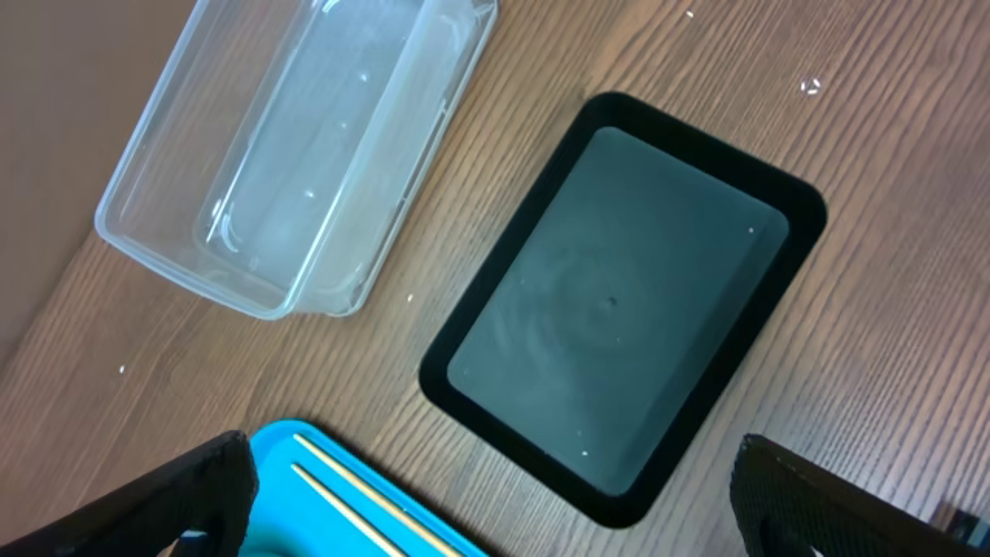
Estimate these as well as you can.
(1) how far away is the black tray from the camera in this shot
Solution: 38.6 cm.
(2) Give me the width of the black tray, please.
Solution: 20.2 cm.
(3) Need depth of the chopstick near column 382, row 503 from the camera.
Solution: 39.7 cm.
